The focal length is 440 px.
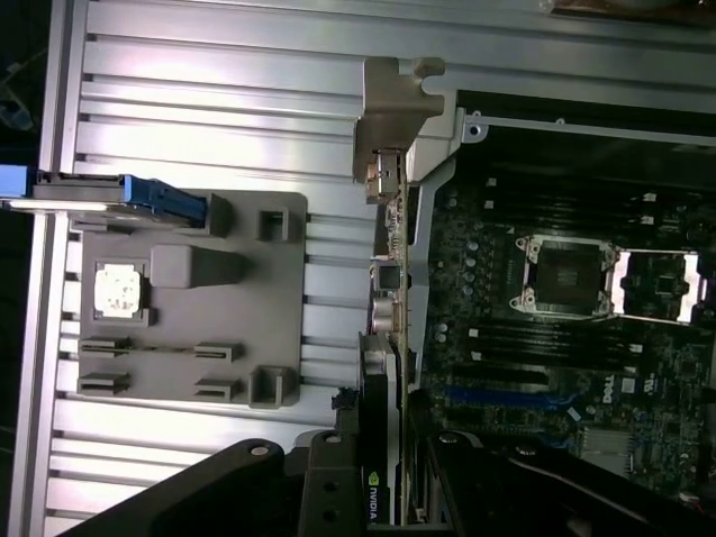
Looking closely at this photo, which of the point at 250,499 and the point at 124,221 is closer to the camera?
the point at 250,499

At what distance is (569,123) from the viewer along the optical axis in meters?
0.26

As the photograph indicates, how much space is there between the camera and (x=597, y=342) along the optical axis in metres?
0.41

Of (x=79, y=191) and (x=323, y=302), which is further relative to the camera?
(x=323, y=302)

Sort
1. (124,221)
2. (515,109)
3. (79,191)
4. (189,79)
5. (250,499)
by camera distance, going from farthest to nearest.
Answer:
(189,79), (124,221), (79,191), (515,109), (250,499)

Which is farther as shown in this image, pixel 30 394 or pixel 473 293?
pixel 30 394

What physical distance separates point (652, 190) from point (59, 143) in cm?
57.3

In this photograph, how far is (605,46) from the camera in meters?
0.43

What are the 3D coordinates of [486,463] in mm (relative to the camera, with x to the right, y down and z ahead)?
(28, 42, 95)

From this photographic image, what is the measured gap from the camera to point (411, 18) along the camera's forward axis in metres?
0.43

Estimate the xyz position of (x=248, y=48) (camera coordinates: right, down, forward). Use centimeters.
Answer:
(-10.8, -21.8, 43.8)

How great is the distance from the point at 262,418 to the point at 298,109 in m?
0.31

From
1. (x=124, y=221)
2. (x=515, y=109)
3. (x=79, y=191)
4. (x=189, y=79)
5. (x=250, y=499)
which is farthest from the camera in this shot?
(x=189, y=79)

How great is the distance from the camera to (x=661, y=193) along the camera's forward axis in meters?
0.40

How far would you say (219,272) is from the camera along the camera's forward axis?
36.9cm

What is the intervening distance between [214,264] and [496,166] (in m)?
0.26

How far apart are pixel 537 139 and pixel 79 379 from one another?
0.45m

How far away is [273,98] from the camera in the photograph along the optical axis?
1.438 ft

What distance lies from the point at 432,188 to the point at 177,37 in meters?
0.33

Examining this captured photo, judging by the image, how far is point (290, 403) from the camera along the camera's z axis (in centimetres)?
43.6

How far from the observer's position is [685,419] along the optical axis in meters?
0.41

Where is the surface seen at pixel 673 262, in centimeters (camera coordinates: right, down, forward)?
(28.0, -0.5, 38.9)

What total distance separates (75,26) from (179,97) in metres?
0.13
